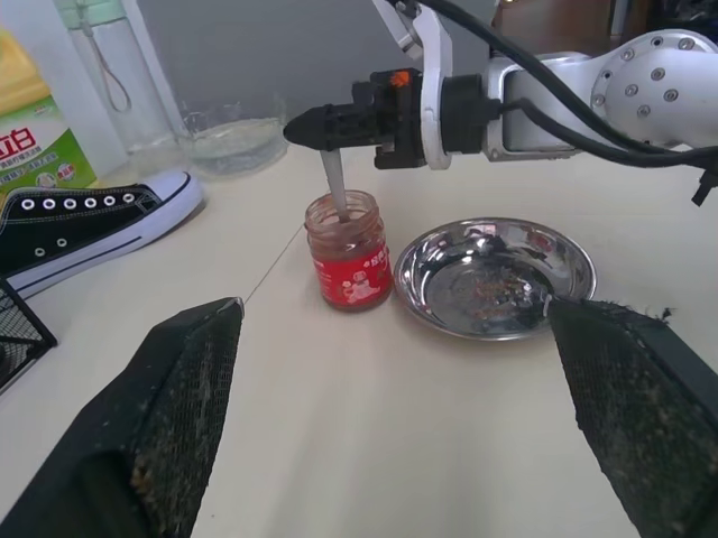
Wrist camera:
So how far away from us is point (82, 349) in this picture?
A. 32.5 in
B. 7.1 in
C. 15.1 in
C. 15.1 in
So how far away from us is point (328, 283) in this picture?
A. 19.6 in
B. 13.7 in
B. 13.7 in
So how far away from us is the spoon near (336, 186) in this picture?
A. 22.5 in
B. 12.7 in
B. 12.7 in
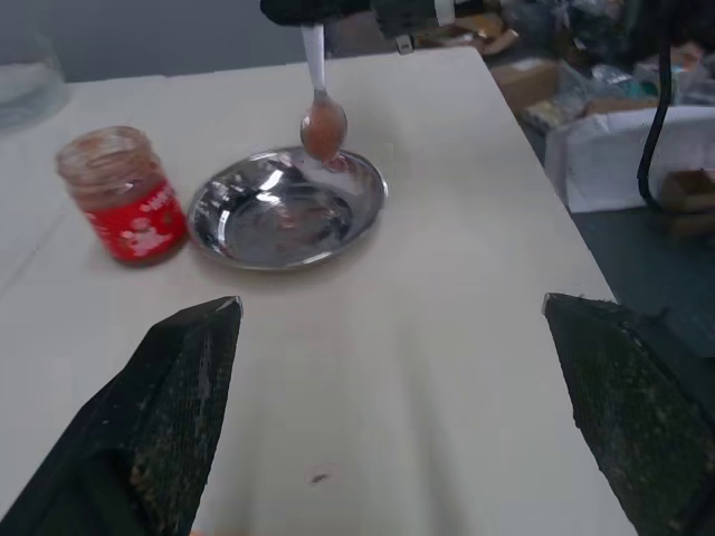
So how far away from us is point (78, 443) in this picture?
A. 2.2 in
B. 3.5 in
C. 1.4 in
A. 2.2 in
So how far away from us is point (365, 226) in this picture?
A. 11.8 in
B. 20.7 in
A. 11.8 in
So how far away from us is point (202, 369) in this picture?
A. 3.1 in
B. 2.1 in
C. 1.0 in
D. 1.4 in
A. 3.1 in
